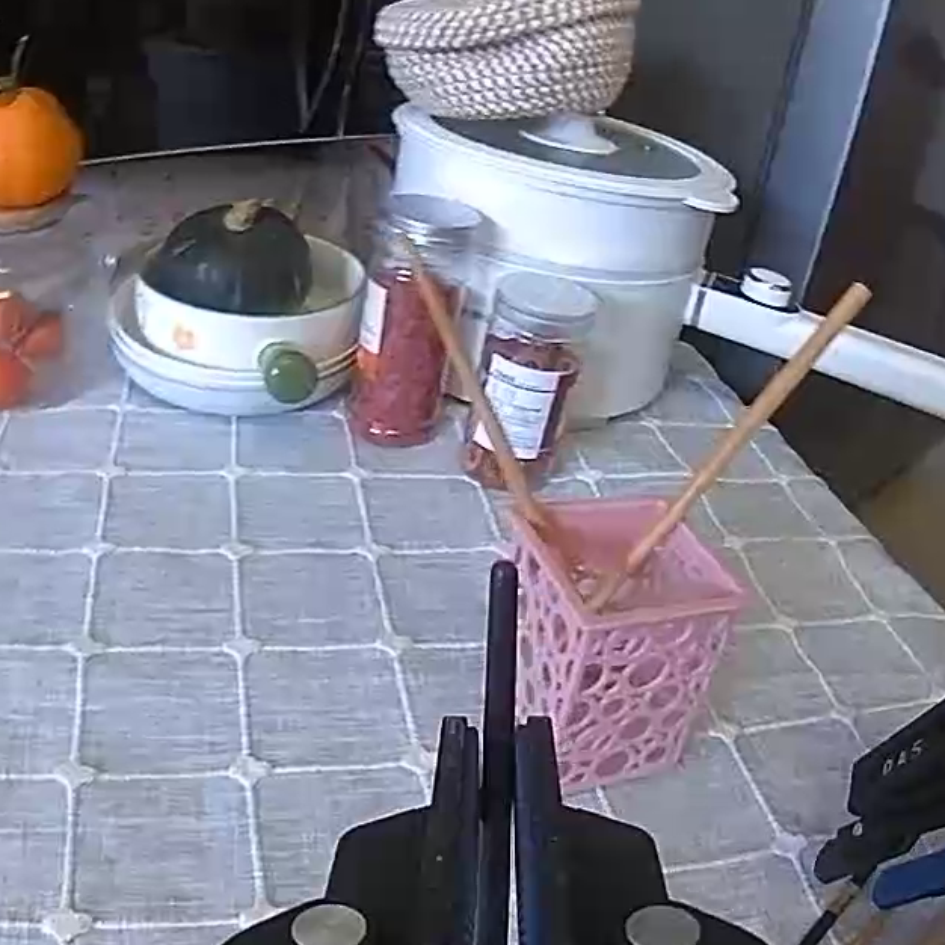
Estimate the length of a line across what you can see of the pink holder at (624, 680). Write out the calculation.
Actual span ≈ 11.8 cm
Opposite edges: (628, 501), (636, 777)
Span in pixels = √((636 − 628)² + (777 − 501)²) = 276 px
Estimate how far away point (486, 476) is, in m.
0.560
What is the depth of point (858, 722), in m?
0.444
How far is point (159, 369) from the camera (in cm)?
53.7
